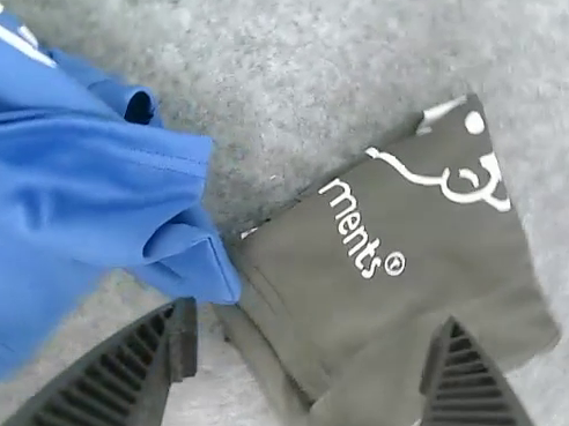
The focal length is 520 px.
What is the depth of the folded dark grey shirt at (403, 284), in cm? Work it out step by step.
Physical span ≈ 17.0 cm
Edges: (260, 385), (515, 207)
Span in the image = √((515 − 260)² + (385 − 207)²) = 311 px
Distance from the camera = focal length × physical span / span in the image = 520 × 17.0 / 311 = 28.4 cm
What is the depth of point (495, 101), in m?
0.29
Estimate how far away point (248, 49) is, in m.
0.25
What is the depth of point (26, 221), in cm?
20.8
